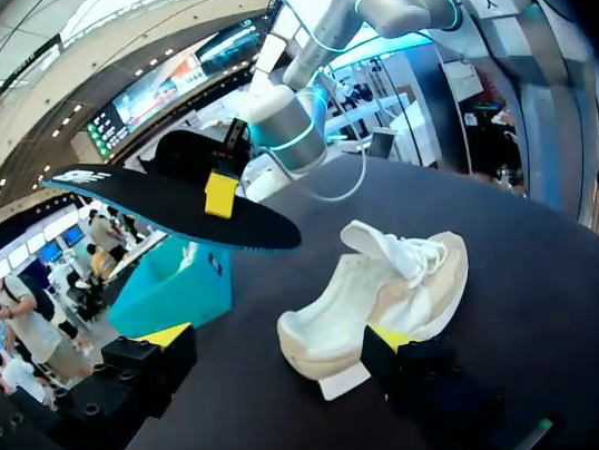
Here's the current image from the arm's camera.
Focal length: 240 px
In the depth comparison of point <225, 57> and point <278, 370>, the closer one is point <278, 370>.
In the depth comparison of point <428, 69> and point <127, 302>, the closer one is point <127, 302>.
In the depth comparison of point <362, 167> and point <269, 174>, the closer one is point <362, 167>.
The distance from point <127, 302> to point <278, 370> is 0.49 meters.
